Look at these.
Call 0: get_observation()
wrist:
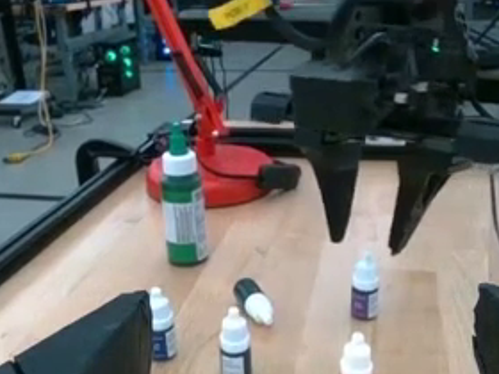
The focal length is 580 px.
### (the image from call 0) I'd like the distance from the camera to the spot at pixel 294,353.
~367mm

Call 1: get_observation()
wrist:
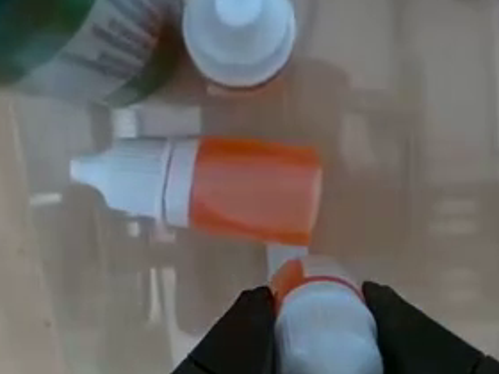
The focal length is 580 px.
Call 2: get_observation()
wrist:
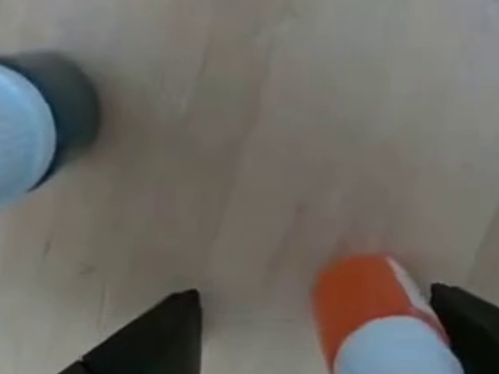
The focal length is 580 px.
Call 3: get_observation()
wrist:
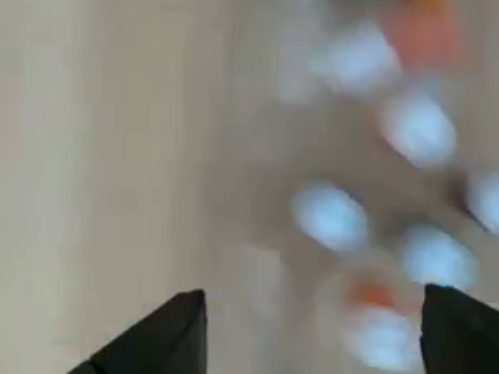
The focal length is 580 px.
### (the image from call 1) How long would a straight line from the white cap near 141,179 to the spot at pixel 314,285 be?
~42mm

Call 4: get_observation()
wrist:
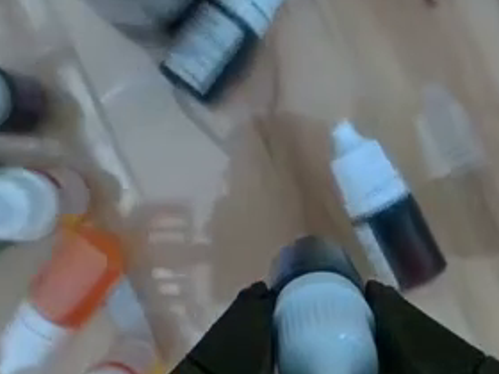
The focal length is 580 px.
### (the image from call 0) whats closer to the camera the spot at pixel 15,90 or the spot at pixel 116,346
The spot at pixel 116,346

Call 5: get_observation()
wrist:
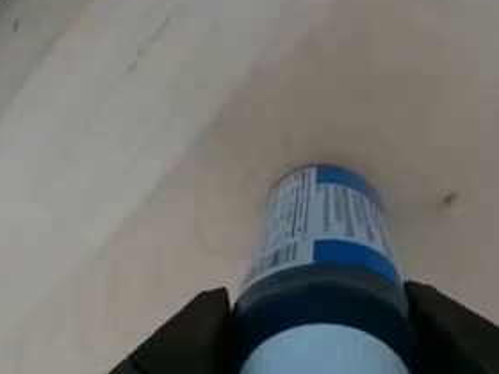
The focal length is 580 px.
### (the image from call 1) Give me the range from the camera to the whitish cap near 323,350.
~75mm

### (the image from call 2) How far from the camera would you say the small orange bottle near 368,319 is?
~80mm

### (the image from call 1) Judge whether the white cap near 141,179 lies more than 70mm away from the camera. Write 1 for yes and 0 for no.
1

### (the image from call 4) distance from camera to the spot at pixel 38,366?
~176mm

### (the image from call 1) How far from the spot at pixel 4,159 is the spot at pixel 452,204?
~96mm

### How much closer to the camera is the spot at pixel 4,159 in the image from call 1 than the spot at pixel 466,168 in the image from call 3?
82mm

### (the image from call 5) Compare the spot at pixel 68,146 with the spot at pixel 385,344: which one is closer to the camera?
The spot at pixel 385,344

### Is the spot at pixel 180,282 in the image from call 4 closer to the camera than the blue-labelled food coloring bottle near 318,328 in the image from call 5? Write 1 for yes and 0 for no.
0

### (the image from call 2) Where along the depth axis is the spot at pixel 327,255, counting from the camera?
~102mm

